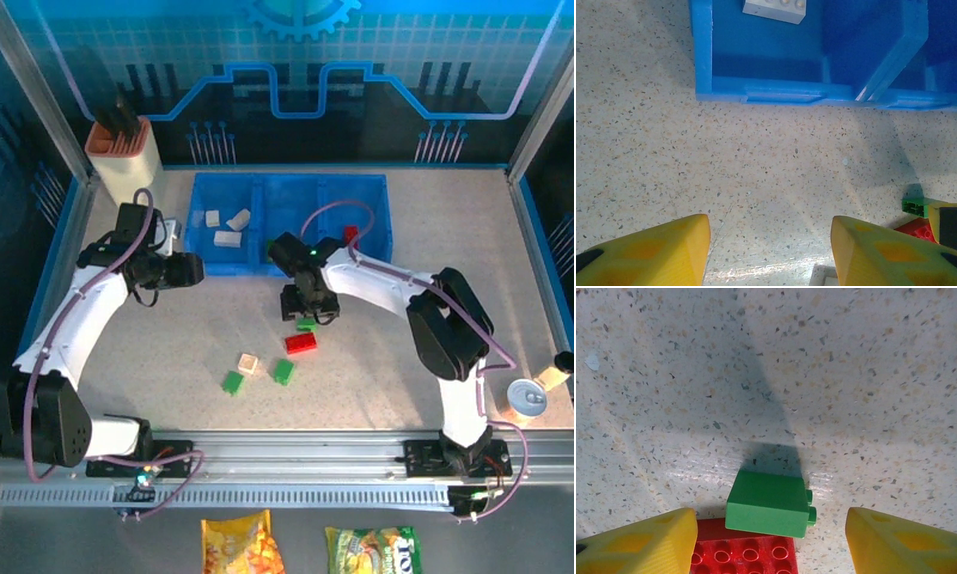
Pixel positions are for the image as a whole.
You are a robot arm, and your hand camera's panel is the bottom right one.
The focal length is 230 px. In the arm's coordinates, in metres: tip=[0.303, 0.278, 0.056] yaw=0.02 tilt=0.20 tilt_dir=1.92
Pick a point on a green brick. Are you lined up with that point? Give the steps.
Green brick: pixel (769, 503)
Where the gripper would land: (773, 496)
Offset right in the picture: about -0.001 m
Offset up in the picture: about -0.003 m
Picture right, in the arm's axes = (cos(yaw), sin(yaw)) = (cos(0.02), sin(0.02)) = (1.000, 0.020)
Picture up, in the arm's axes = (-sin(yaw), cos(yaw)) = (-0.020, 1.000)
Move = offset right * picture right + offset up * picture up = -0.001 * (1.000, 0.020) + (-0.003) * (-0.020, 1.000) = (-0.001, -0.003) m
Target = tip + move = (0.303, 0.278) + (-0.001, -0.003) = (0.302, 0.275) m
Length of the move = sqrt((-0.001)^2 + (-0.003)^2) = 0.003 m
Lined up (within 0.02 m)? 0.003 < 0.02, so yes
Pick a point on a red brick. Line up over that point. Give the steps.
Red brick: pixel (746, 553)
Where the gripper would land: (773, 496)
Offset right in the picture: about -0.015 m
Offset up in the picture: about -0.040 m
Picture right, in the arm's axes = (cos(yaw), sin(yaw)) = (cos(0.02), sin(0.02)) = (1.000, 0.020)
Picture up, in the arm's axes = (-sin(yaw), cos(yaw)) = (-0.020, 1.000)
Move = offset right * picture right + offset up * picture up = -0.015 * (1.000, 0.020) + (-0.040) * (-0.020, 1.000) = (-0.014, -0.040) m
Target = tip + move = (0.303, 0.278) + (-0.014, -0.040) = (0.289, 0.238) m
Length of the move = sqrt((-0.014)^2 + (-0.040)^2) = 0.042 m
Already lined up (within 0.02 m)? 0.042 >= 0.02, so no
